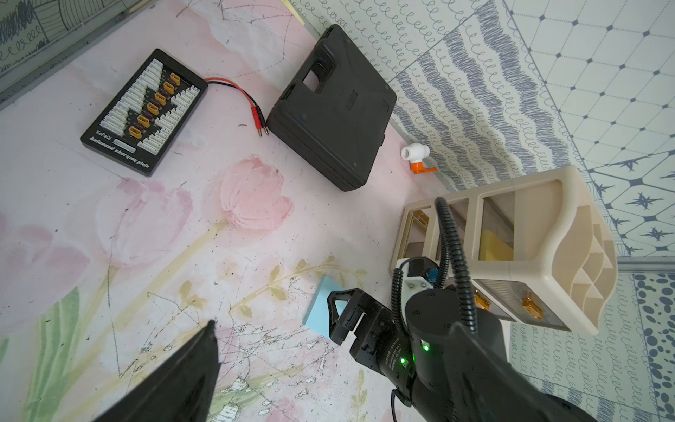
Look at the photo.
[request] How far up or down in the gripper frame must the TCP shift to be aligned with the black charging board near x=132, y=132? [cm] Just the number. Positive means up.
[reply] 3.5
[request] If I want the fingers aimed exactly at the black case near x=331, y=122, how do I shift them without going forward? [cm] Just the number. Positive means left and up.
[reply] [0.2, 2.7]
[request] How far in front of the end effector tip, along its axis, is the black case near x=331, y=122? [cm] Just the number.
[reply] 33.5
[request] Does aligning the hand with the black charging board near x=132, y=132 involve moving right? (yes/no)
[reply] no
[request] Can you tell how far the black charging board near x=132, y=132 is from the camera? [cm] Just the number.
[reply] 27.1
